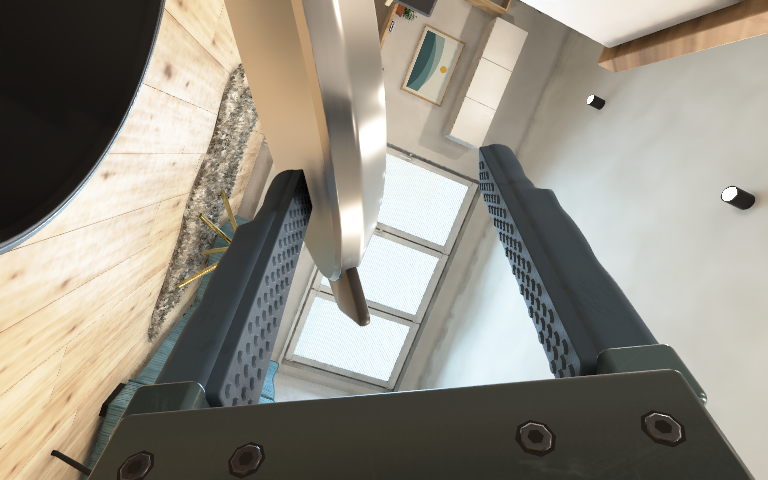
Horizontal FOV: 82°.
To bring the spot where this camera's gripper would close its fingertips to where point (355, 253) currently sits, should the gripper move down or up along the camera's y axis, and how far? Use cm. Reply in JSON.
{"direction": "down", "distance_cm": 2.8}

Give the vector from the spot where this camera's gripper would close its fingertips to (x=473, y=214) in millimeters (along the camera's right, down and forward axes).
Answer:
(1008, -265, 4851)

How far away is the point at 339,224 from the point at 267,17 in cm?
7.0

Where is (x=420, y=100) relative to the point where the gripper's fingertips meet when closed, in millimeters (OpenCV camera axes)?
(382, -1448, 4514)

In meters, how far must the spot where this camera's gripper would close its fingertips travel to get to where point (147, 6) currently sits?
0.242

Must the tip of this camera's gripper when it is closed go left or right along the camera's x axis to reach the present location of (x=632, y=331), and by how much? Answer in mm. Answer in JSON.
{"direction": "right", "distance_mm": 41}

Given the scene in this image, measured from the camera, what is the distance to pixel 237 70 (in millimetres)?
2149

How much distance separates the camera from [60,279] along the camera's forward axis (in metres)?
1.124

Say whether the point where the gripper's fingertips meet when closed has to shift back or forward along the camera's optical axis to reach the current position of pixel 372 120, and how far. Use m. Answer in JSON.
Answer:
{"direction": "back", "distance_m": 0.037}

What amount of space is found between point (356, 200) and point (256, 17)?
0.289 ft

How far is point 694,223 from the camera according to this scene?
252.5 cm

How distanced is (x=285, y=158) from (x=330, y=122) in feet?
0.390

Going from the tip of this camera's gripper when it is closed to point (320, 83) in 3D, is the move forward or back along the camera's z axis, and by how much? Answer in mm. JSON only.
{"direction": "back", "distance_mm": 57}

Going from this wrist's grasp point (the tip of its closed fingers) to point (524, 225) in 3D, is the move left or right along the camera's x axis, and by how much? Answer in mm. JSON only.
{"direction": "right", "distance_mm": 33}

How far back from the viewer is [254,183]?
179.18 inches

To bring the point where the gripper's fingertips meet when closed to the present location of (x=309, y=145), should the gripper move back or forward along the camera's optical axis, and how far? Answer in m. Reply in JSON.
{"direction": "back", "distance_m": 0.026}

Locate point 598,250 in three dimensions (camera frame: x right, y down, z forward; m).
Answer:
(1.543, 0.076, 3.193)

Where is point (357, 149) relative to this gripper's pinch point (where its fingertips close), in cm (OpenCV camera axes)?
(-1.1, -0.2, -4.2)

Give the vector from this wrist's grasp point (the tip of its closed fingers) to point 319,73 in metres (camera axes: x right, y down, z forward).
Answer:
(-0.019, -0.018, -0.058)

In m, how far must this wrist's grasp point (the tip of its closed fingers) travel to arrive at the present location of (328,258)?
0.044
